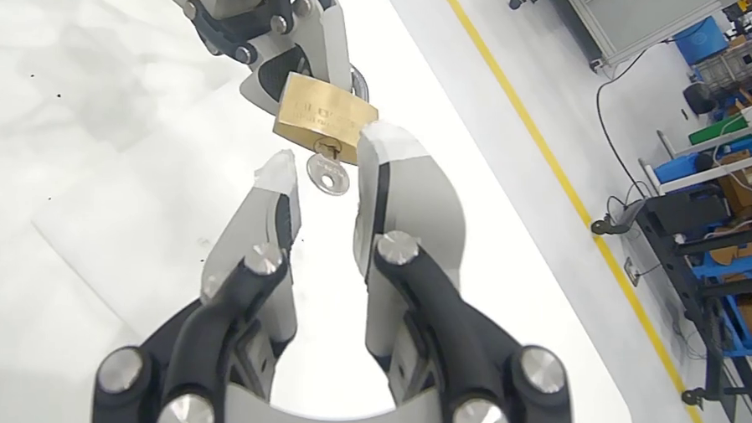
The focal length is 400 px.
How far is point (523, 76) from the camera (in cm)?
231.3
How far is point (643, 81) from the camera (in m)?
3.520
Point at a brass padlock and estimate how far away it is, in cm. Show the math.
Position in the image: (318, 117)
Edges: (310, 149), (337, 87)
Span in pixels = √((337 - 310)² + (149 - 87)²) = 68 px
Actual span ≈ 2.9 cm
Depth = focal length × actual span / span in pixels = 400 × 2.9 / 68 = 17.1 cm
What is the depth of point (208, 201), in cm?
33.0
